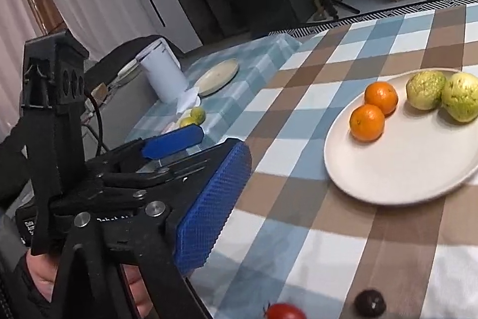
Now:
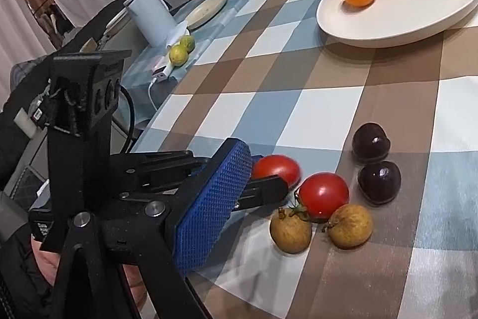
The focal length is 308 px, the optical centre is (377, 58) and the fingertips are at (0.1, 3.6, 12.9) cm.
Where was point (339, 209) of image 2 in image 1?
out of view
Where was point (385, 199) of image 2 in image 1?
out of view
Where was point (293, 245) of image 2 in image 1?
out of view
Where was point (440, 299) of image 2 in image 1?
out of view
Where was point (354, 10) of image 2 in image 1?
[361, 144]
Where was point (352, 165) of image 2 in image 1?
[352, 317]
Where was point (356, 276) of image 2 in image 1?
out of view
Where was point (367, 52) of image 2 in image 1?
[372, 205]
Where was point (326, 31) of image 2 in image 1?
[332, 177]
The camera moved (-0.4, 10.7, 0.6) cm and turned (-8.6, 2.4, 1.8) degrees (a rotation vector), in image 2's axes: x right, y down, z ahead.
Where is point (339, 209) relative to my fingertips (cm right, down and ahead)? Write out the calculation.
Match in image 1: out of view, so can't triangulate
Estimated depth ≈ 16.6 cm
Right of the camera ≈ -2.3 cm
Down from the camera ≈ 8.9 cm
From the fingertips = (right, down, depth) - fingertips = (-2.3, 8.9, 16.6) - (0.1, 3.6, 12.9) = (-2.4, 5.3, 3.7) cm
Would the fingertips close on that exact spot? no
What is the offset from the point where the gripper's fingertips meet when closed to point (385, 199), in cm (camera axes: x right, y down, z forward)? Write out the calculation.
Match in image 1: out of view, so can't triangulate
Estimated depth ≈ 17.5 cm
Right of the camera ≈ 0.5 cm
Down from the camera ≈ 8.6 cm
From the fingertips = (right, down, depth) - fingertips = (0.5, 8.6, 17.5) - (0.1, 3.6, 12.9) = (0.4, 5.0, 4.6) cm
Would the fingertips close on that exact spot? no
